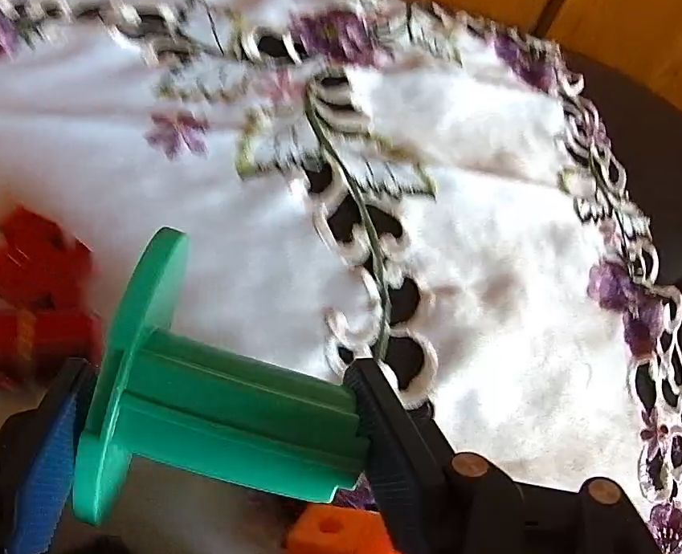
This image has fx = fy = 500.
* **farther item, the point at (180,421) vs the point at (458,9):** The point at (458,9)
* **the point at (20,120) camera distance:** 179mm
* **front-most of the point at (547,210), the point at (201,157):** The point at (201,157)
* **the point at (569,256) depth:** 240mm
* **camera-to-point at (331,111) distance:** 236mm
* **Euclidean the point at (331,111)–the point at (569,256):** 144mm
